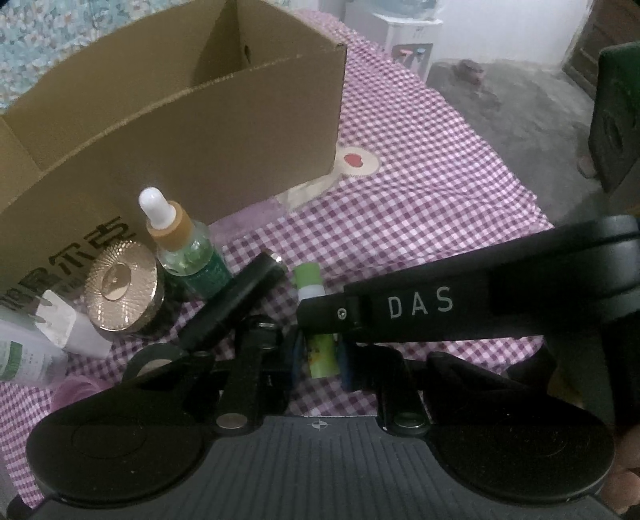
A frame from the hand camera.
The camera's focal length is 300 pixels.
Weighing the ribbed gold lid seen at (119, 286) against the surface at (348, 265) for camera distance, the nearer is the ribbed gold lid seen at (119, 286).
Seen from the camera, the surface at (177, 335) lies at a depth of 16 centimetres.
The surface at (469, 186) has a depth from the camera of 23 centimetres.
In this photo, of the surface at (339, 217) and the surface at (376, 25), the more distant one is the surface at (376, 25).
